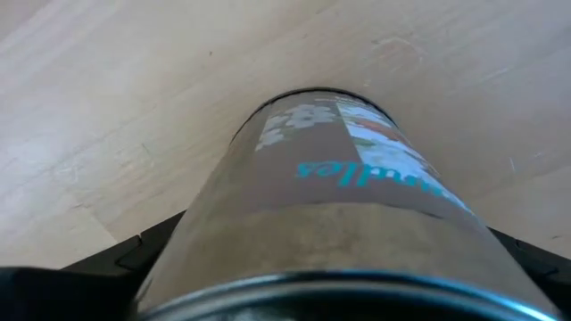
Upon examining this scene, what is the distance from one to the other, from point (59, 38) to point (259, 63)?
0.07 m

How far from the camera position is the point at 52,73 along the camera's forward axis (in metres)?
0.11

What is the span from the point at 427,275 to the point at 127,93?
11.6 centimetres

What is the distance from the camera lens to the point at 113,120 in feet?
0.38

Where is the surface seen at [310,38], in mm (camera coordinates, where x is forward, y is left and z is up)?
(98, -7, 42)

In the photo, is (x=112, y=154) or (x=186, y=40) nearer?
(x=186, y=40)

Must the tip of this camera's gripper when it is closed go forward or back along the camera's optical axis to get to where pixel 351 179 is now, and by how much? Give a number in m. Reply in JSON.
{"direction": "back", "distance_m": 0.045}

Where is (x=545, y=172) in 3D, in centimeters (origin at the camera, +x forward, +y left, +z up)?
(11.1, -10.0, -0.4)

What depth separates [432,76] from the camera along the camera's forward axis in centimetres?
10.0

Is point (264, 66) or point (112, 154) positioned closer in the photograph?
point (264, 66)

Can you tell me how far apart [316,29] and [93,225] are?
5.38 inches

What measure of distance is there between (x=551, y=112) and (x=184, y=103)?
0.440ft

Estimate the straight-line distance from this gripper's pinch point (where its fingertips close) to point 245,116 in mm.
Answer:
46

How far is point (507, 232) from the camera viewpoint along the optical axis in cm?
12.5

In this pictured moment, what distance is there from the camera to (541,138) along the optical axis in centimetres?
10.6

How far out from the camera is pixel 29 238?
14.8cm

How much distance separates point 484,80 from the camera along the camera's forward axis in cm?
9.9

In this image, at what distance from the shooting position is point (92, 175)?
0.13 meters

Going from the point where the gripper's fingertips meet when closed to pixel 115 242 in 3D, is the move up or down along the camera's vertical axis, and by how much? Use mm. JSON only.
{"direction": "down", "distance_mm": 21}

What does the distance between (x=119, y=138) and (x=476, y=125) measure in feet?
0.46

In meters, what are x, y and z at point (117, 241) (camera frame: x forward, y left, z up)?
(0.144, 0.086, -0.039)

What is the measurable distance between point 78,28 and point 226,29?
0.176ft

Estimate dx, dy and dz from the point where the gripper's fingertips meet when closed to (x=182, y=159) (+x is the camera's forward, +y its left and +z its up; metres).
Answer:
(0.011, 0.054, 0.021)

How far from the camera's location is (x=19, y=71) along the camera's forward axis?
0.361ft
